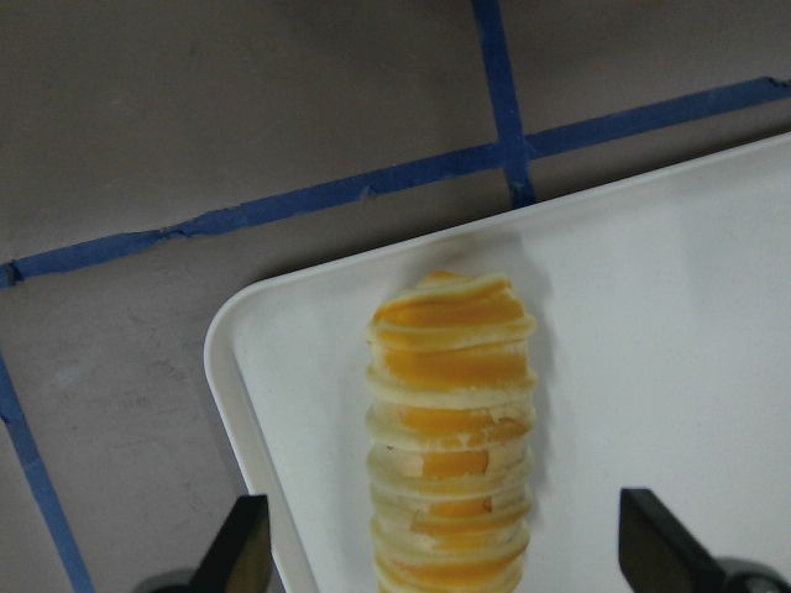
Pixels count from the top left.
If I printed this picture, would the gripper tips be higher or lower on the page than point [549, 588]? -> higher
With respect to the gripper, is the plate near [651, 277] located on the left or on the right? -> right
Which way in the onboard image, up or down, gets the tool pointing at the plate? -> up
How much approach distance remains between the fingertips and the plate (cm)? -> 8.8 centimeters
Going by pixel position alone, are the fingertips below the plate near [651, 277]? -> yes
